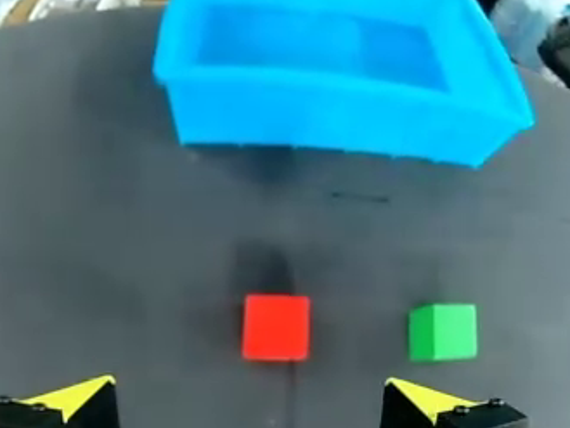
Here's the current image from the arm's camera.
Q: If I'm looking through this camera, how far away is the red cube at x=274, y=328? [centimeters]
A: 16.9 centimeters
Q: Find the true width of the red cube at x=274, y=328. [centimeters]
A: 3.3 centimeters
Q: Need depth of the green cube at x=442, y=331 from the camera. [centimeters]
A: 17.3 centimeters
